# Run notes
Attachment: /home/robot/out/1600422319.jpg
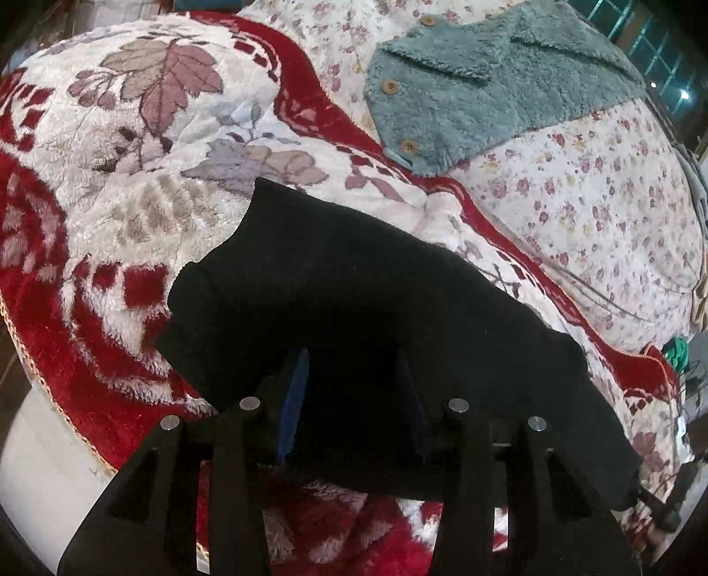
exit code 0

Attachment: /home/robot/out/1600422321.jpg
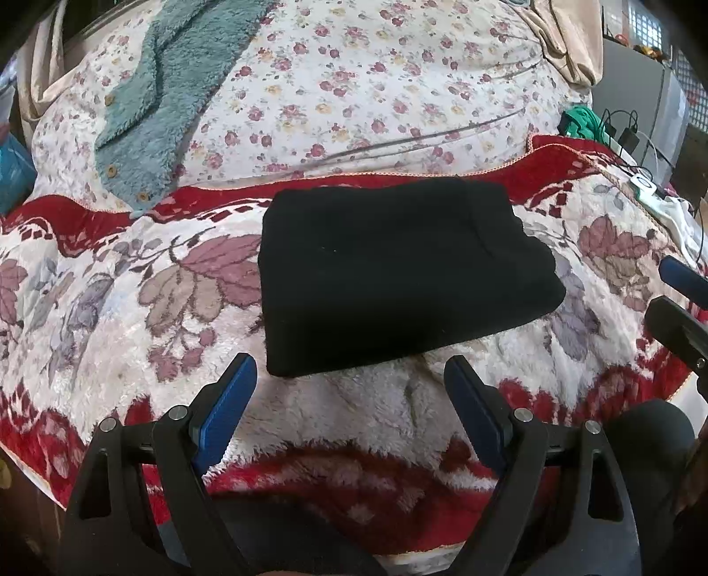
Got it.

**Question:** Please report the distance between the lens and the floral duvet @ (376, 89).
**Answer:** 40.7 centimeters

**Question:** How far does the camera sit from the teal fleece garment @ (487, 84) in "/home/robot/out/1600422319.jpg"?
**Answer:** 32.5 centimeters

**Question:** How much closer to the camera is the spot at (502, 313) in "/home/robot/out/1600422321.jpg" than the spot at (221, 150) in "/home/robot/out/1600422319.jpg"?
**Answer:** 4.6 centimeters

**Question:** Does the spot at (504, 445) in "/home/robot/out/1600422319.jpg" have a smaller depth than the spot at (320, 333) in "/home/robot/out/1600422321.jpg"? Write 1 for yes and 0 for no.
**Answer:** 1

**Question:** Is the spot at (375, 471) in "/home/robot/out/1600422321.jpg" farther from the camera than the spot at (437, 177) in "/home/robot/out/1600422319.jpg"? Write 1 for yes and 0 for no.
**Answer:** 0

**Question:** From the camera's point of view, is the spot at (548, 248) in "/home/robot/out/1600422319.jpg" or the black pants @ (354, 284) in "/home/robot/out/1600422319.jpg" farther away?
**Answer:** the spot at (548, 248) in "/home/robot/out/1600422319.jpg"

